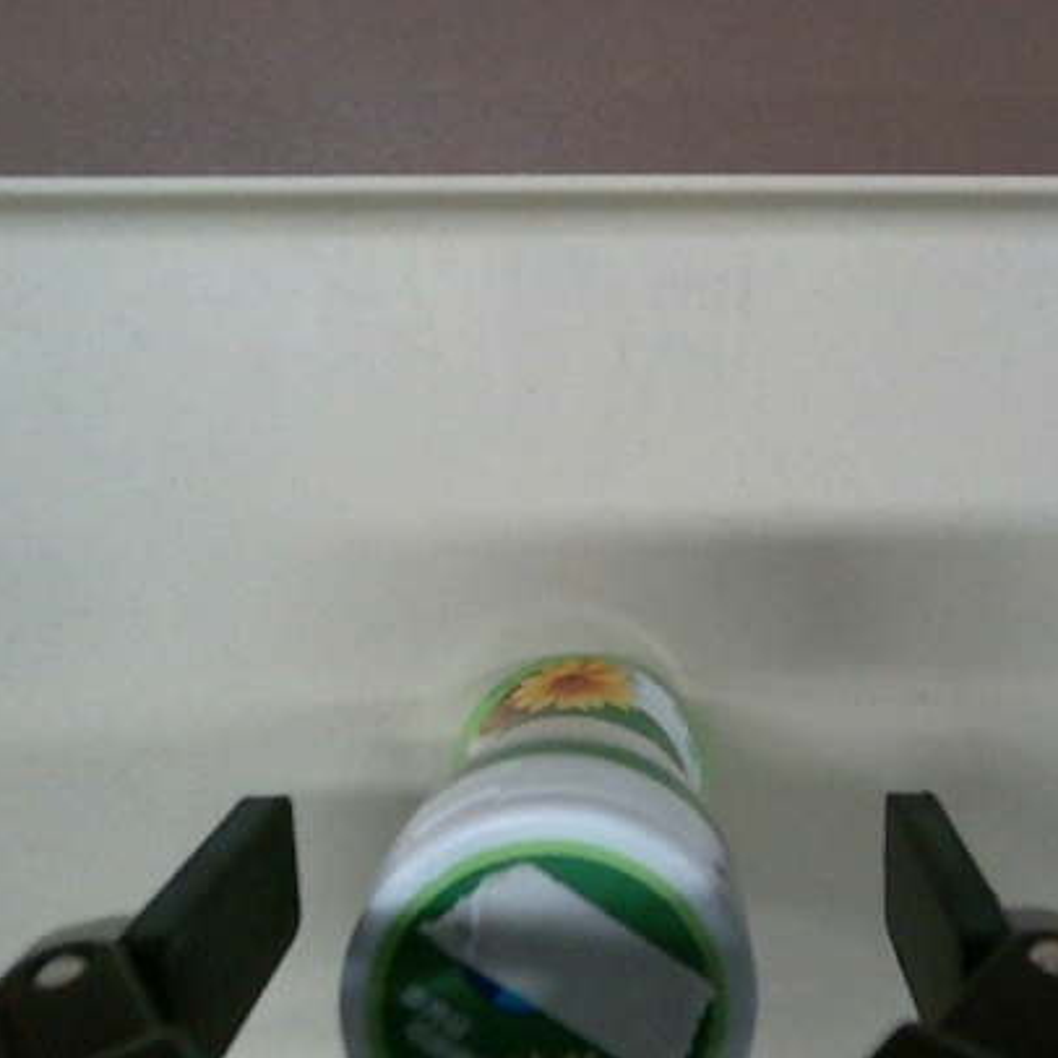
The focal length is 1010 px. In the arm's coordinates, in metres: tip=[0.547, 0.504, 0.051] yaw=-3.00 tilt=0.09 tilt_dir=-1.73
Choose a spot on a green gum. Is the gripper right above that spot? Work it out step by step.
Green gum: pixel (556, 900)
Spot straight below the gripper: (595, 802)
Gap right in the picture ≈ -0.003 m
Gap up in the picture ≈ -0.002 m
Picture right, in the arm's axes = (cos(yaw), sin(yaw)) = (cos(-3.00), sin(-3.00)) = (-0.990, -0.141)
Picture up, in the arm's axes = (-sin(yaw), cos(yaw)) = (0.141, -0.990)
Move = gap right × picture right + gap up × picture up = -0.003 × (-0.990, -0.141) + (-0.002) × (0.141, -0.990) = (0.003, 0.002) m
Goal = tip + move = (0.547, 0.504) + (0.003, 0.002) = (0.550, 0.506) m
Length of the move = √(0.003² + 0.002²) = 0.004 m
Lined up (within 0.02 m)? 0.004 < 0.02, so yes
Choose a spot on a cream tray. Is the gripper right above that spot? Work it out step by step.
Cream tray: pixel (856, 431)
Spot straight below the gripper: (595, 802)
Gap right in the picture ≈ 0.053 m
Gap up in the picture ≈ 0.055 m
Picture right, in the arm's axes = (cos(yaw), sin(yaw)) = (cos(-3.00), sin(-3.00)) = (-0.990, -0.141)
Picture up, in the arm's axes = (-sin(yaw), cos(yaw)) = (0.141, -0.990)
Move = gap right × picture right + gap up × picture up = 0.053 × (-0.990, -0.141) + 0.055 × (0.141, -0.990) = (-0.045, -0.062) m
Goal = tip + move = (0.547, 0.504) + (-0.045, -0.062) = (0.502, 0.442) m
Length of the move = √((-0.045)² + (-0.062)²) = 0.077 m
Lined up (within 0.02 m)? 0.077 ≥ 0.02, so no
